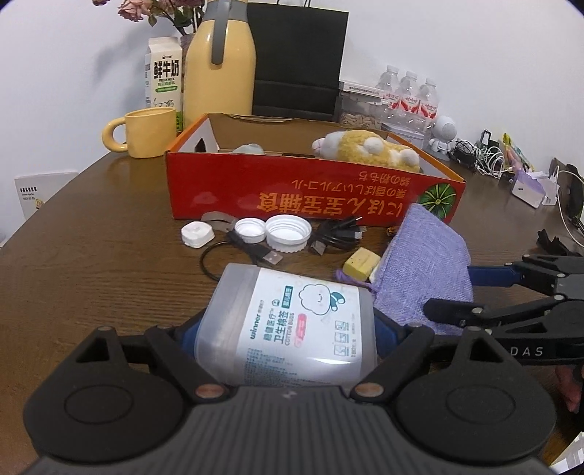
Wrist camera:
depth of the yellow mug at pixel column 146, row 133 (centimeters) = 38
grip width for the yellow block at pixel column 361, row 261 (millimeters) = 22
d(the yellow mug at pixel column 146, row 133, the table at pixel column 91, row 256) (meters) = 0.27
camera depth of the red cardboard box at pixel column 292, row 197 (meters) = 0.26
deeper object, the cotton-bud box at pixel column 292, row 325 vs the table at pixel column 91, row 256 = table
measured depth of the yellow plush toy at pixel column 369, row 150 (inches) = 10
